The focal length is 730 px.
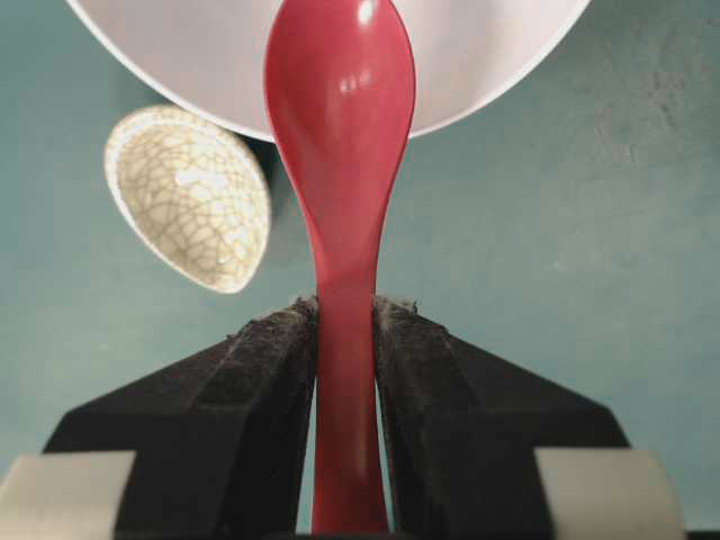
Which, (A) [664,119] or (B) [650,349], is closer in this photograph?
(A) [664,119]

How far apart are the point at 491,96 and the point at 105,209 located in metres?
0.198

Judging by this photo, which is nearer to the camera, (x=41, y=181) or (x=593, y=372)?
(x=41, y=181)

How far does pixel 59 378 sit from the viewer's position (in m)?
0.421

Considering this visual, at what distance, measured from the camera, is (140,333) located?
38.6 centimetres

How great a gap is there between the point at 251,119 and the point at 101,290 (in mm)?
186

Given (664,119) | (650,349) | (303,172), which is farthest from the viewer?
(650,349)

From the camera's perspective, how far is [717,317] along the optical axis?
0.335m

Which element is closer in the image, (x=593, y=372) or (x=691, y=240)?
(x=691, y=240)

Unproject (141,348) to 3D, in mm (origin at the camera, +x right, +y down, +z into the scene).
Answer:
(-115, 36, 394)

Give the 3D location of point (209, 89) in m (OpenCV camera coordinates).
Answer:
(-0.043, -0.057, 0.218)

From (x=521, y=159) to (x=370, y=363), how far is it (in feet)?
0.524

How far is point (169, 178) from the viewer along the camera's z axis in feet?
0.987

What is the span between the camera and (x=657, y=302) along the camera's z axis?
33.1cm

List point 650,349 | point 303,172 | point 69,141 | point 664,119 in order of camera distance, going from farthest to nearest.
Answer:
point 650,349 > point 69,141 > point 664,119 > point 303,172

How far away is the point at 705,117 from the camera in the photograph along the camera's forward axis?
0.272 m

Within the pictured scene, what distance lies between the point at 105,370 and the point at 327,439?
0.947ft

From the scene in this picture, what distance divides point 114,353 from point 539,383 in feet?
1.126

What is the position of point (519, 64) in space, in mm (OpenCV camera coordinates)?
(46, -60, 202)

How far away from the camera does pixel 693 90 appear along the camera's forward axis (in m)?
0.266

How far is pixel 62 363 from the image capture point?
41.2 centimetres

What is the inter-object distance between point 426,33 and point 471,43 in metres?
0.016

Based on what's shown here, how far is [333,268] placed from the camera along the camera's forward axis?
16.6 cm
